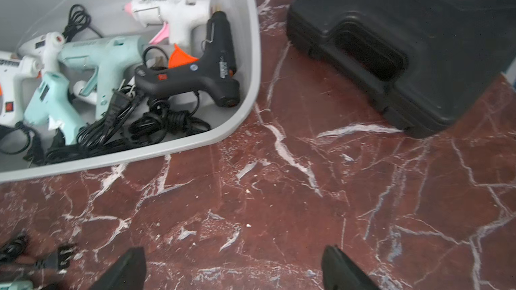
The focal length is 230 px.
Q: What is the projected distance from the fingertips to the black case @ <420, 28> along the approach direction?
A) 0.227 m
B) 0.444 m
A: A) 0.227 m
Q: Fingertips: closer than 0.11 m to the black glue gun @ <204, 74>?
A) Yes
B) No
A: B) No
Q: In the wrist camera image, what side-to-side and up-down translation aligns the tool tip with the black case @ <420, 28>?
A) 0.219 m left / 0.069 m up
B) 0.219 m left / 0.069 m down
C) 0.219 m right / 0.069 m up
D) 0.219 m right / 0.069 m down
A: C) 0.219 m right / 0.069 m up
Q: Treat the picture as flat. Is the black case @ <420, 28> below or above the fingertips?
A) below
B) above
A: B) above
